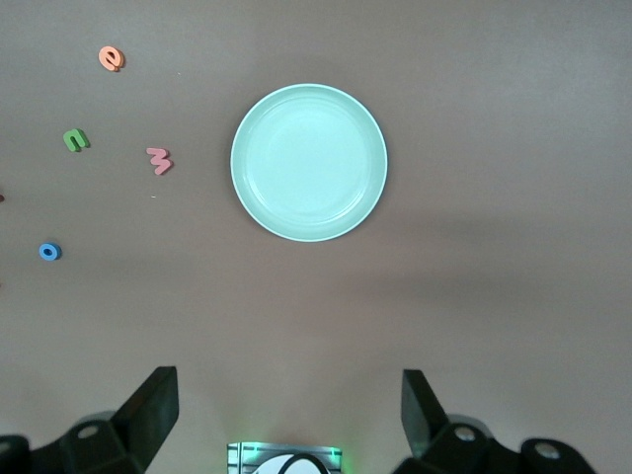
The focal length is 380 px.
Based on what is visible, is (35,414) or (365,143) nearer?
(365,143)

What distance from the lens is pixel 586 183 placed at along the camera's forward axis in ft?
1.69

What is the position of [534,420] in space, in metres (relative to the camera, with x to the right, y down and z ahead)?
(0.359, 0.302, 0.629)

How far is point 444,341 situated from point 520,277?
14.6cm

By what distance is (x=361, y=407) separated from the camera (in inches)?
24.52

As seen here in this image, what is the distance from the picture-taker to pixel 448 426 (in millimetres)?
111

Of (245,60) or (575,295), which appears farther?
(575,295)

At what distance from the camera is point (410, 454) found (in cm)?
65.5

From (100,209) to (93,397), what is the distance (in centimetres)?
31.9

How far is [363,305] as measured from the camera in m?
0.57

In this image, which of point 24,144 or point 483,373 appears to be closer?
point 24,144

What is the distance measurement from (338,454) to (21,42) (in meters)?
0.75

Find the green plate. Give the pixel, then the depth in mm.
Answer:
(309,162), 502 mm

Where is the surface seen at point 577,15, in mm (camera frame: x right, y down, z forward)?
(311, -268, 456)

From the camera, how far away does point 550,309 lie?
1.874ft

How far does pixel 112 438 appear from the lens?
0.348ft

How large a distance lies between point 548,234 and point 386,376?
32.0 cm

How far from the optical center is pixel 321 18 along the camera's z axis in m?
0.46
